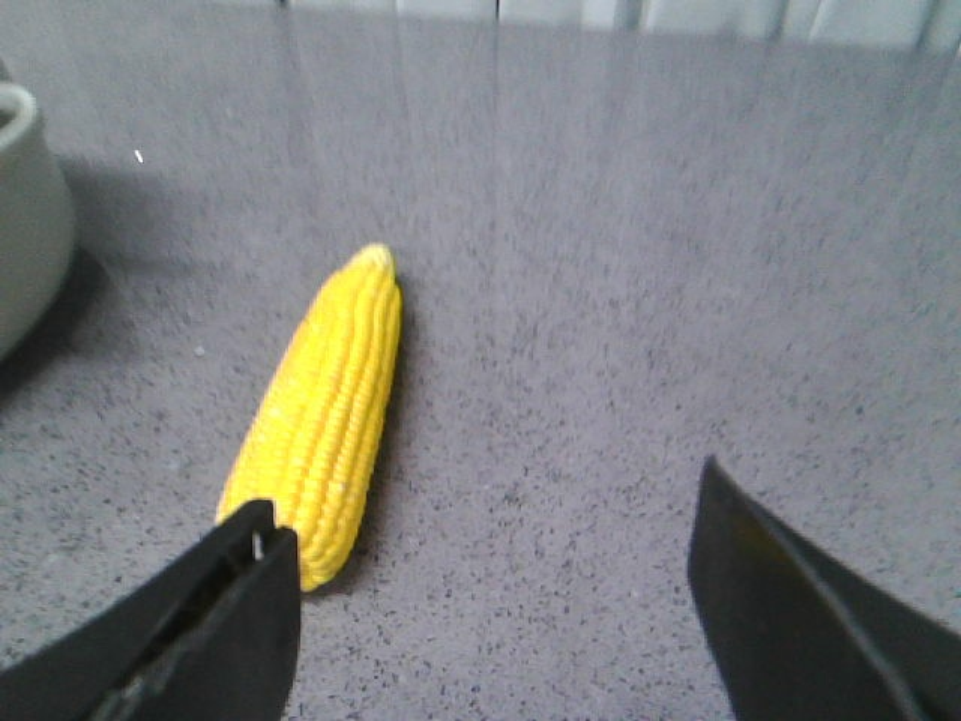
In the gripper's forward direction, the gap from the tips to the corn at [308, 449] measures 142 mm.
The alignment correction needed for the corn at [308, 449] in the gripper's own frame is 65 mm left and 61 mm down.
